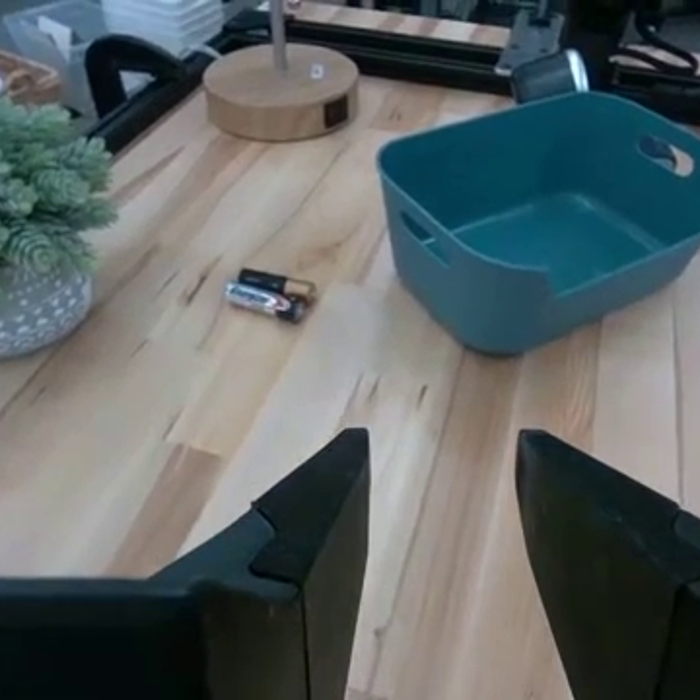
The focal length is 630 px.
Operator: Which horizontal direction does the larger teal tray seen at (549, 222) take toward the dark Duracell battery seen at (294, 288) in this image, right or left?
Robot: left
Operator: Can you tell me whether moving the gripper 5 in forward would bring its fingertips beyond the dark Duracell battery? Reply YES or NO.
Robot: NO
